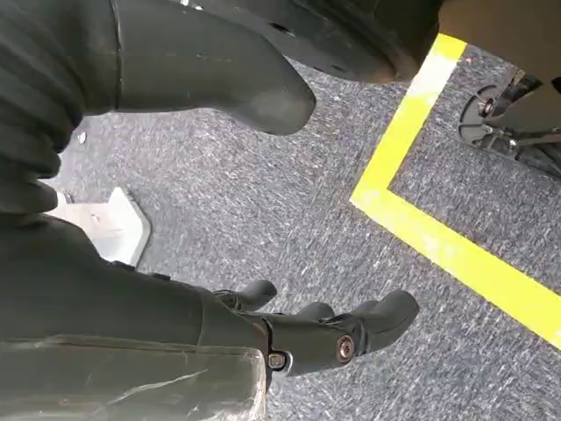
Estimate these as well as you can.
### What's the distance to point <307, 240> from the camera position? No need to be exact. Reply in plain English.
I'd estimate 780 mm.

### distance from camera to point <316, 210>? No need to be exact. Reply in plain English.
About 777 mm from the camera.

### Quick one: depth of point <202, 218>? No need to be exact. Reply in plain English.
1037 mm.

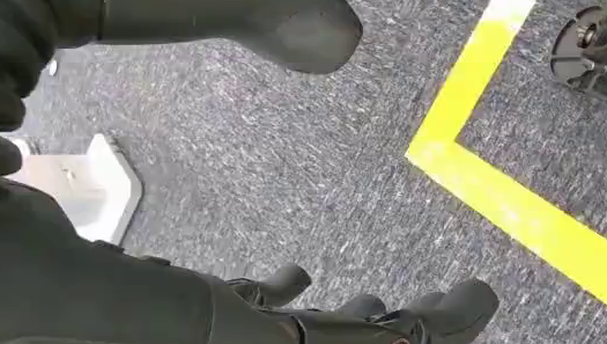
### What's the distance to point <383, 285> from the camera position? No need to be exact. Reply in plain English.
I'd estimate 716 mm.

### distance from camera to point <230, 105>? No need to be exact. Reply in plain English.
About 1030 mm from the camera.

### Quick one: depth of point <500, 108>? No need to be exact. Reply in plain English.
627 mm.

